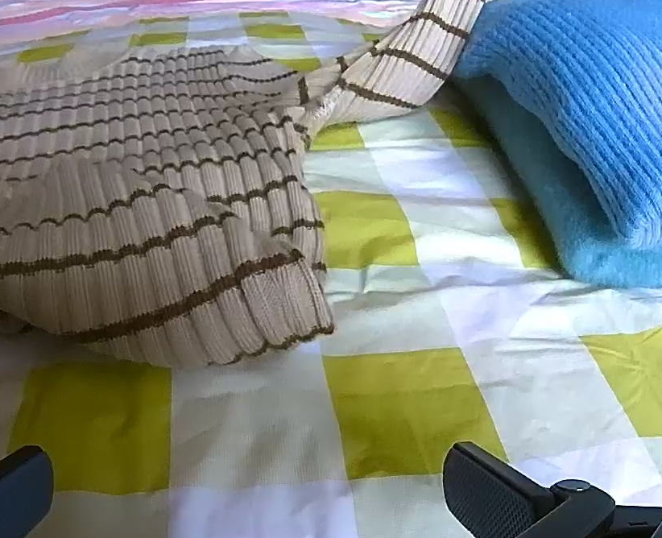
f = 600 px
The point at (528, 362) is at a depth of 9.0 inches.
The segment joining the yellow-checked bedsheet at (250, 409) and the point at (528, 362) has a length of 4.4 inches.
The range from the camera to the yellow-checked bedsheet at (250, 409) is 7.8 inches.
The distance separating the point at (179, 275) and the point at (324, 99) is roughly 6.7 inches.
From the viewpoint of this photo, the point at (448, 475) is 5.1 inches away.
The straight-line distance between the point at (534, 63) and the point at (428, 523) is 8.8 inches.
